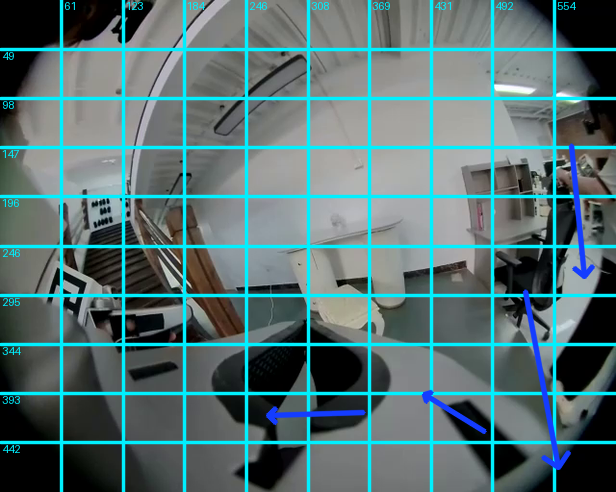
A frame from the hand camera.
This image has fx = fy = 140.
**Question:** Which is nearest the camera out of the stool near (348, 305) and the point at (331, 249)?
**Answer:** stool near (348, 305)

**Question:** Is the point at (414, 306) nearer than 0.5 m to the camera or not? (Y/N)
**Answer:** N

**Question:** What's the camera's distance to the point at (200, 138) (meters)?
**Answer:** 1.53

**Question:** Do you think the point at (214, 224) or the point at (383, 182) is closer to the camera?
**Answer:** point at (383, 182)

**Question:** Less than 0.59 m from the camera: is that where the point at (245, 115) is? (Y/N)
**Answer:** N

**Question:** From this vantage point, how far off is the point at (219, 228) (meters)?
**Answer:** 2.70

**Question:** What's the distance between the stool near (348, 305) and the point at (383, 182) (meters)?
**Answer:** 1.22

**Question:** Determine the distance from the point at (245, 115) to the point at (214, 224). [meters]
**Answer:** 2.24

